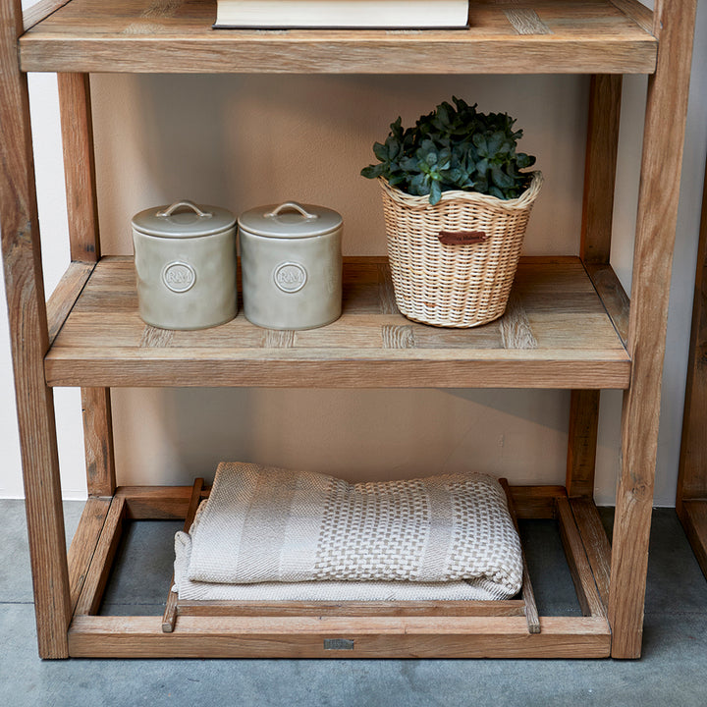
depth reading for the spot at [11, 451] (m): 2.45
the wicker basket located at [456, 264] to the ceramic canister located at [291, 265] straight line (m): 0.20
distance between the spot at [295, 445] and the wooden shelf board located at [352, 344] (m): 0.48
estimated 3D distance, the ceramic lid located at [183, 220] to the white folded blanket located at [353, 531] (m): 0.49
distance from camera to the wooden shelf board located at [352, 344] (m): 1.98
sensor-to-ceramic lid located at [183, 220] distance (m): 2.02
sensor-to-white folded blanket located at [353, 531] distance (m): 2.18
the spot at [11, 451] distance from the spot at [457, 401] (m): 0.68
